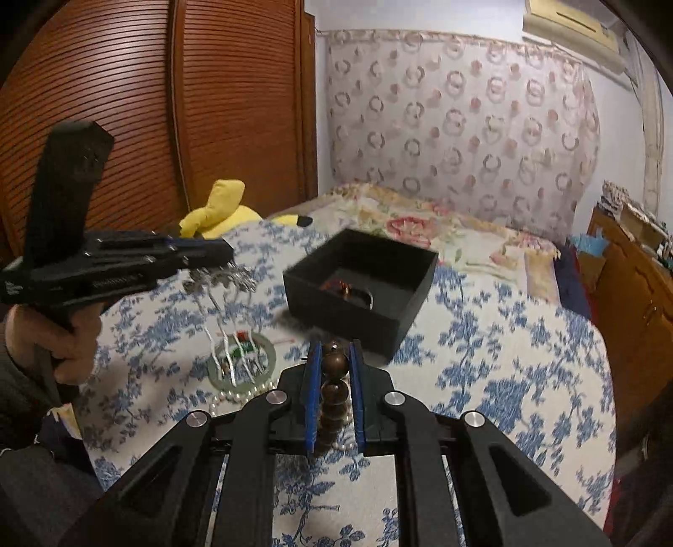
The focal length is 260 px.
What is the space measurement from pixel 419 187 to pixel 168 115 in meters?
1.87

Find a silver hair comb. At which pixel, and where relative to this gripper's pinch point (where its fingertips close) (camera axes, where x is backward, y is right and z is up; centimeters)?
(224, 276), offset (-7.6, -9.4, 4.3)

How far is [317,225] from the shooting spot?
1.06 m

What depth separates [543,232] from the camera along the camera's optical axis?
1533 mm

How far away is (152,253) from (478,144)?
2.11 meters

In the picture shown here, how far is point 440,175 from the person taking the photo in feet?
5.97

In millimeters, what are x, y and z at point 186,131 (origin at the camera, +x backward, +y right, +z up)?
(-691, -527, 544)

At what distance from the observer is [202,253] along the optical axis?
0.529ft

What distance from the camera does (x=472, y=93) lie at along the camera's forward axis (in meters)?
1.32

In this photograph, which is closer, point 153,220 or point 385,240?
point 385,240

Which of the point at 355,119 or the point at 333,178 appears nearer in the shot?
the point at 355,119

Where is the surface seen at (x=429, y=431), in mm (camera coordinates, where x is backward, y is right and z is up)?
(-62, 27, -42)

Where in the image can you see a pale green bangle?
[244,366]

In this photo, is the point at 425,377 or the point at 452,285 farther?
the point at 452,285

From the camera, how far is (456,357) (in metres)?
0.23

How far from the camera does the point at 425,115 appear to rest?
160.6 cm

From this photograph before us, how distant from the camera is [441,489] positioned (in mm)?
42

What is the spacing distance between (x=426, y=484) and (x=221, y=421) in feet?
0.21

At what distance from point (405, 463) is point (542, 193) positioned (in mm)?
2188
